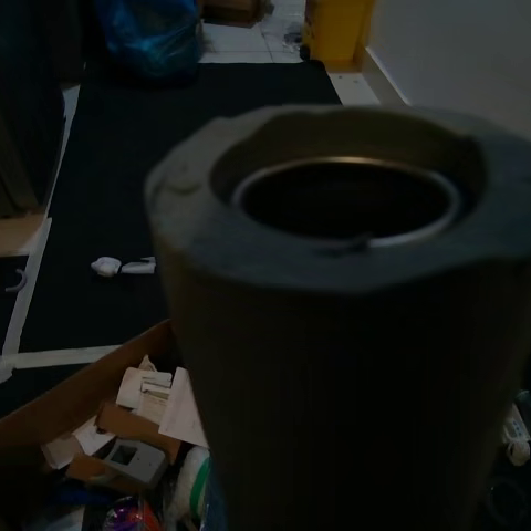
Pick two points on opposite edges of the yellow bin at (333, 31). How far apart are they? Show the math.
Real size ≈ 20.2 cm
Opposite edges: (304, 28), (366, 35)
Apparent size = sqrt((366 - 304)^2 + (35 - 28)^2) = 62 px
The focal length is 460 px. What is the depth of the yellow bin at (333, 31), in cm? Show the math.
Depth = focal length * real size / apparent size = 460 * 20.2 / 62 = 149.9 cm
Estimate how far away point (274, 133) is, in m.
0.077
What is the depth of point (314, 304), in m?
0.052
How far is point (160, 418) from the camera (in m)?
0.564
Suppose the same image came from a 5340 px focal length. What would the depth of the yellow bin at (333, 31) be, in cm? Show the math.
Depth = focal length * real size / apparent size = 5340 * 20.2 / 62 = 1739.8 cm
